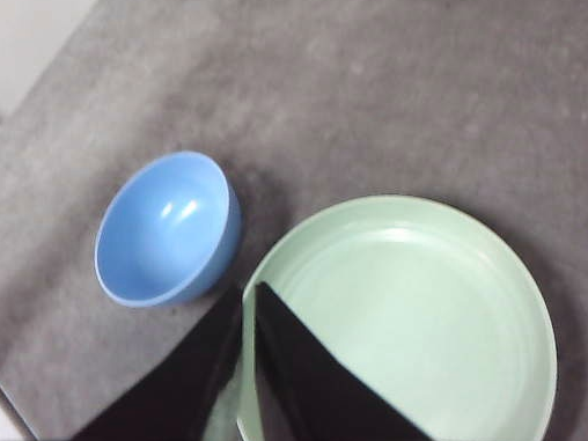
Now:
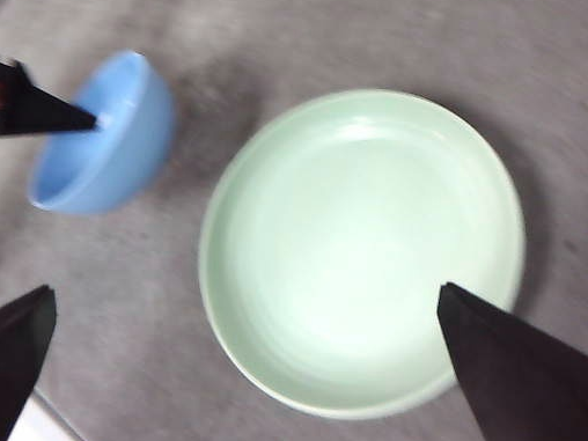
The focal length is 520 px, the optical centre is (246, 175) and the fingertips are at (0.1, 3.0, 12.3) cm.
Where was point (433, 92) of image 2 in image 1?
[470, 203]
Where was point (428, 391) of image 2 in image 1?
out of view
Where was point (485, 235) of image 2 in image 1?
[520, 358]
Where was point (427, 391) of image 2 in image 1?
out of view
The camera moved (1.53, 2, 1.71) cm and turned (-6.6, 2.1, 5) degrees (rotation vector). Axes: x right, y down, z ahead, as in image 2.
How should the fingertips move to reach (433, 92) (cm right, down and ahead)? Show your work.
Match in image 1: (470, 203)
Lens distortion: small
With the camera's turn undone = (470, 203) rotated by (6.6, -2.1, -5) degrees = (447, 125)
Disparity in y = 125 − 92 = 33 px
Pixels from centre = 125 − 175 = -50 px
Depth = (focal length × move down − pixels from centre × move ahead) ÷ disparity = (520 × 2 − (-50) × 1.71) ÷ 33 = (1040 − (-85.5)) ÷ 33 = 1125.5 ÷ 33 = 34.1 cm
Right of the camera = (x − centre x) × depth ÷ focal length = (433 − 246) × 34.1 ÷ 520 = 12.3 cm
Down from the camera = (y − centre y) × depth ÷ focal length = (92 − 175) × 34.1 ÷ 520 = -5.4 cm
From the fingertips = (right, down, depth) − fingertips = (12.3, -5.4, 34.1) − (0.1, 3.0, 12.3) = (12.2, -8.4, 21.8) cm
Between the fingers? no
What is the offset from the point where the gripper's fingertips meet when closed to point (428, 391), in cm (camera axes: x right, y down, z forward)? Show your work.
Match in image 1: out of view, so can't triangulate
Depth by eye ≈ 26.5 cm
Right of the camera = (x − centre x) × depth ÷ focal length = (428 − 246) × 26.5 ÷ 520 = 9.3 cm
Down from the camera = (y − centre y) × depth ÷ focal length = (391 − 175) × 26.5 ÷ 520 = 11.0 cm
From the fingertips = (right, down, depth) − fingertips = (9.3, 11.0, 26.5) − (0.1, 3.0, 12.3) = (9.2, 8.0, 14.2) cm
Between the fingers? no
